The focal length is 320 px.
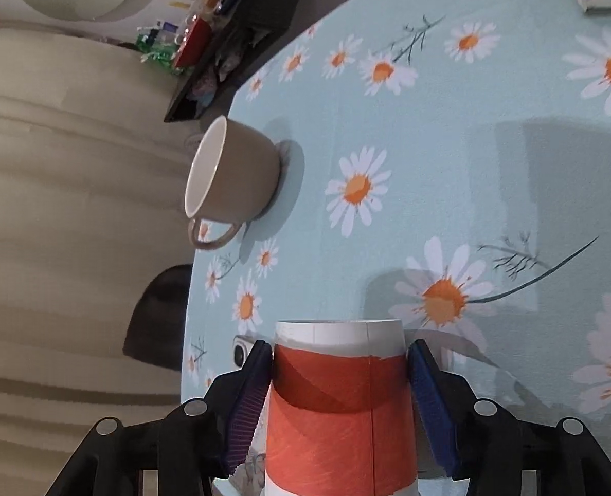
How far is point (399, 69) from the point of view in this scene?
0.198 meters

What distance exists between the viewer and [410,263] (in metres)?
0.162

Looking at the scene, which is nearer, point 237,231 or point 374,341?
point 374,341

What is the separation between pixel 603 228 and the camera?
84 mm

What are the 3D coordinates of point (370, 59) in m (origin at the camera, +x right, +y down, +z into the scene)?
(0.050, -0.158, 0.226)

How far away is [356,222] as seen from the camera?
0.662 ft

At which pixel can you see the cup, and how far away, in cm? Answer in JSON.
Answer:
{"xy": [342, 430], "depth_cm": 9.4}

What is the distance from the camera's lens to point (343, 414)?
0.315 feet

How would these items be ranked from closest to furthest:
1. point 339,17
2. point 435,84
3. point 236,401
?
point 236,401, point 435,84, point 339,17

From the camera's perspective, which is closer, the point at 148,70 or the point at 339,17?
the point at 339,17

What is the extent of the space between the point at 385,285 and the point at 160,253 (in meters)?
1.075

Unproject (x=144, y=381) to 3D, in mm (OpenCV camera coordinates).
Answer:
(-637, 500, 1033)

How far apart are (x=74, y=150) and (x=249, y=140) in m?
0.992

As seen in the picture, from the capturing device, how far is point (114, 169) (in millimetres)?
952

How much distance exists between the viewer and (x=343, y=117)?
23.7cm

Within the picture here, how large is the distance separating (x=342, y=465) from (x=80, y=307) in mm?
1143

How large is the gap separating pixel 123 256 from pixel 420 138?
3.600ft

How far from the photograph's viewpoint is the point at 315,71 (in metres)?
0.295
